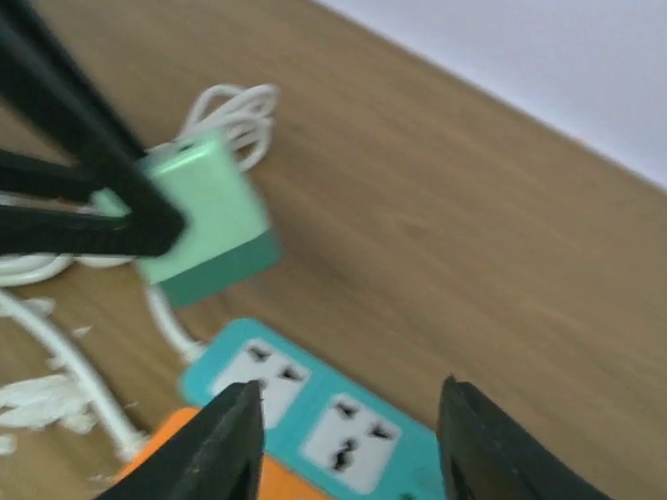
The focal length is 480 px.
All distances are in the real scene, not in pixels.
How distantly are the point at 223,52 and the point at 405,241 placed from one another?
0.26 metres

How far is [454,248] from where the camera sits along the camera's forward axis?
34.3cm

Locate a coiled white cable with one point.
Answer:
(231, 112)

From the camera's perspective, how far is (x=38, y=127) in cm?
10.9

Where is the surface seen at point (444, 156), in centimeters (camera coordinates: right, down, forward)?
(9.5, -8.0, 40.8)

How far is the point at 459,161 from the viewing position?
16.03 inches

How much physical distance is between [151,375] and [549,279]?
0.27 m

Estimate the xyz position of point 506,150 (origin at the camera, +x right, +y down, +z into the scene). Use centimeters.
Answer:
(15.7, -9.1, 43.0)

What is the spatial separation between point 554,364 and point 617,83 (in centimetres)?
29.3

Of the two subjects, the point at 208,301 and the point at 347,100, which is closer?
the point at 208,301

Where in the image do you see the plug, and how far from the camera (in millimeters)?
(206, 219), 148 millimeters

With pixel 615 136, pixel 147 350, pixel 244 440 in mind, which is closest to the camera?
pixel 244 440

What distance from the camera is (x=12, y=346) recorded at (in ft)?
0.81

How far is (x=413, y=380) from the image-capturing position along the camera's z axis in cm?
27.3

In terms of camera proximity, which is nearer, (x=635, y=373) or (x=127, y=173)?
(x=127, y=173)

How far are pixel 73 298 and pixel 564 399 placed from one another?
0.942 feet

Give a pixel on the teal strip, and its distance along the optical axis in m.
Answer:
(324, 421), 0.219 m

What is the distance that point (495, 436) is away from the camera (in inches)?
2.64

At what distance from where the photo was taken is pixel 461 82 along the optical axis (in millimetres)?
492

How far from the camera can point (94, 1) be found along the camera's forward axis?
18.21 inches
